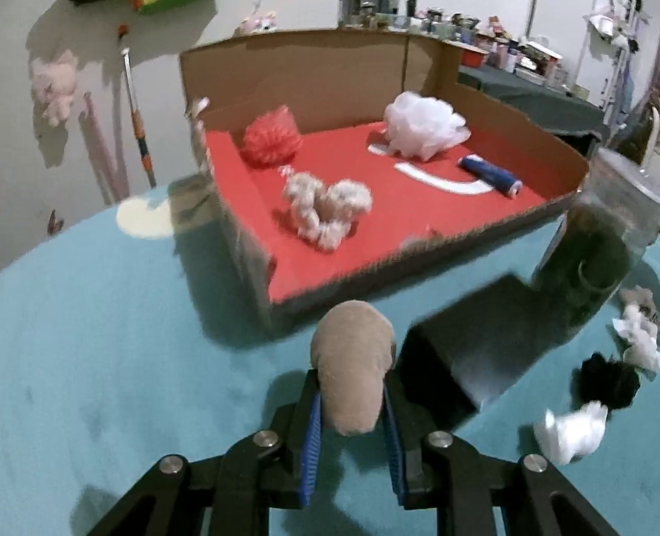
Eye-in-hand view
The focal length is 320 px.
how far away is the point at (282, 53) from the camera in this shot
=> 0.293 m from the camera.
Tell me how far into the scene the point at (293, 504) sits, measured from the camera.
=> Close to 0.062 m.
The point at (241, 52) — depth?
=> 0.271 m, roughly.
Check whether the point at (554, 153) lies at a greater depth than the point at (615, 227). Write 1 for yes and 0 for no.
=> 1
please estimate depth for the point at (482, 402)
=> The depth is 0.090 m.
